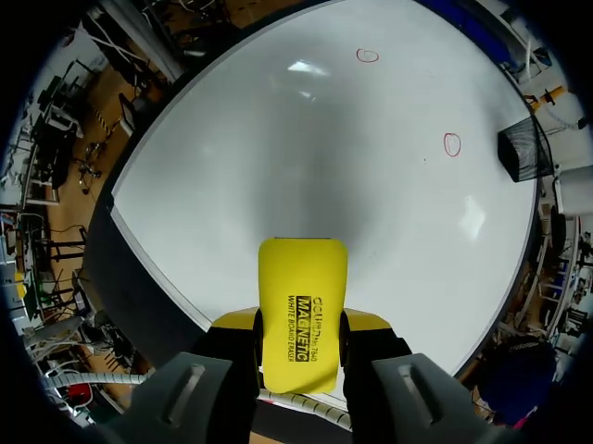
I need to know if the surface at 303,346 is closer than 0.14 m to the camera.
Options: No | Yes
Yes

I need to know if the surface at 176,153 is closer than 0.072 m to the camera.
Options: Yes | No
No

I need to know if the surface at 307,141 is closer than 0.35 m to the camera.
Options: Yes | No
Yes

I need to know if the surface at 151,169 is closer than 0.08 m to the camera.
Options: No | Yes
No

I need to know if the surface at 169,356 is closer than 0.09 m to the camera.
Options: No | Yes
No

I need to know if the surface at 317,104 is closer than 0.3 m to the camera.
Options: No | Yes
Yes

